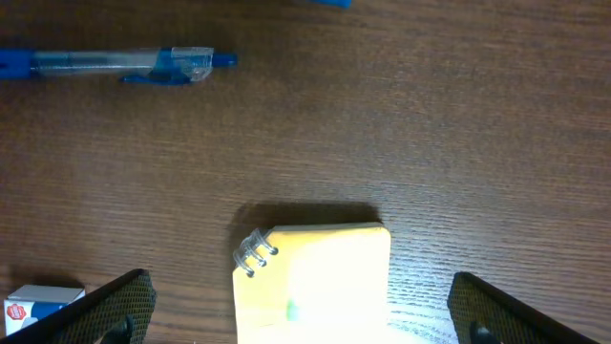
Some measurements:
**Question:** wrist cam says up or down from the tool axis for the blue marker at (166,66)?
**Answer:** It's up.

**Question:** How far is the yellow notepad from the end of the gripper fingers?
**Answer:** 0.062 m from the fingertips.

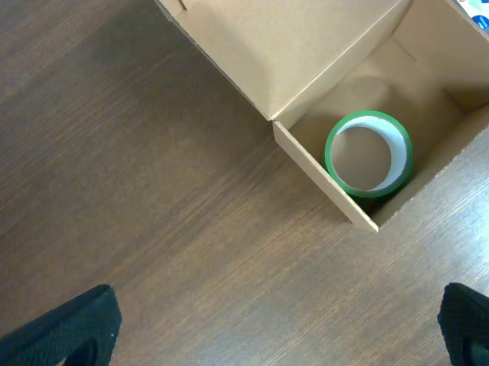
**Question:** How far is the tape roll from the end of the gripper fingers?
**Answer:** 0.317 m from the fingertips.

